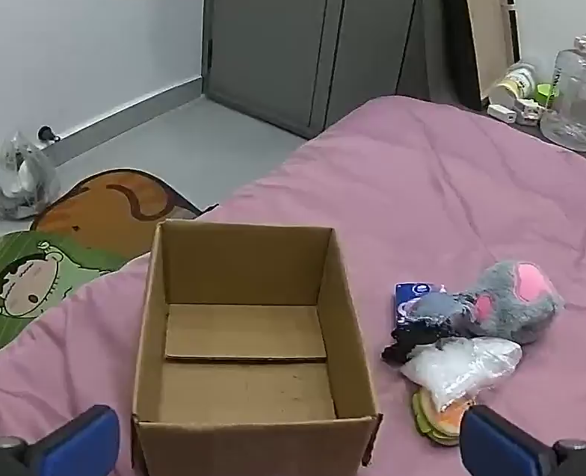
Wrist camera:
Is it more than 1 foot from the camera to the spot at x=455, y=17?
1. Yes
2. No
1

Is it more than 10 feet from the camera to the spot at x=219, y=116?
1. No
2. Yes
1

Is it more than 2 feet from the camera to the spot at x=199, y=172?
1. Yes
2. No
1

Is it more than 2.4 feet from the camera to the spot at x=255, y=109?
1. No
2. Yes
2

